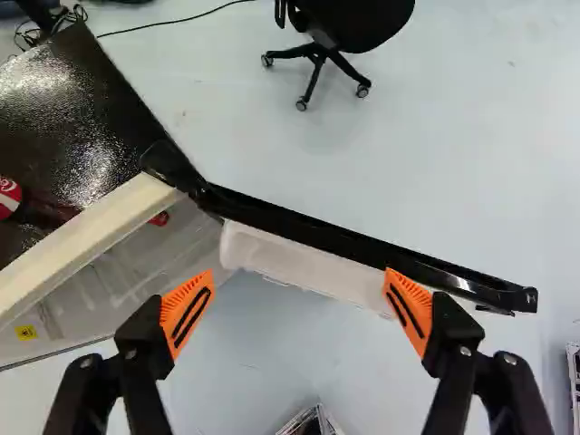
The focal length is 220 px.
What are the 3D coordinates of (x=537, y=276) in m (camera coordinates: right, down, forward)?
(1.240, 0.259, 1.083)

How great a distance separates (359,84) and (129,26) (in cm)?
157.9

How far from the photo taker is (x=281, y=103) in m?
1.279

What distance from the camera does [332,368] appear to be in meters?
0.951

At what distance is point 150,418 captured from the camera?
0.258 feet

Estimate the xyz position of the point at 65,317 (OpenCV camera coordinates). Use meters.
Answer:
(-0.509, 0.199, 0.457)

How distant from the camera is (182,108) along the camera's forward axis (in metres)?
1.244

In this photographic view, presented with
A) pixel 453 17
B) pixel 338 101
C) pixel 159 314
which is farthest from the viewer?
pixel 453 17

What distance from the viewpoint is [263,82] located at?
4.307 ft

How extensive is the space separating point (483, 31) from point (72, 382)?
2.535 m

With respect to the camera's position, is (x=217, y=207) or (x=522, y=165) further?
(x=522, y=165)

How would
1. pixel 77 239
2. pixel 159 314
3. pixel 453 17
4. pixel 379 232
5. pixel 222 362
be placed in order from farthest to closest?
pixel 453 17
pixel 379 232
pixel 222 362
pixel 77 239
pixel 159 314

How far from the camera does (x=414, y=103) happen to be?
4.313 ft

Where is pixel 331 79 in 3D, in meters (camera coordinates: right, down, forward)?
(0.206, -0.918, 1.337)

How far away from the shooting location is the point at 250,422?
88.8 centimetres

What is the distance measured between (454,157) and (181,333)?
60.72 inches

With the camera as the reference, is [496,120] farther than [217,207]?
Yes

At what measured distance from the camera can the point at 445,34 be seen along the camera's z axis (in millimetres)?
1475

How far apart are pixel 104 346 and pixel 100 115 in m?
1.091

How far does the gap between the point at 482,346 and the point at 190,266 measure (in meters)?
1.326

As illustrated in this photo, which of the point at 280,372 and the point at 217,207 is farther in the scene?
the point at 280,372

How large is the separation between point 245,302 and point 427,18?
7.400ft

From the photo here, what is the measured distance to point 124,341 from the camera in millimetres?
101
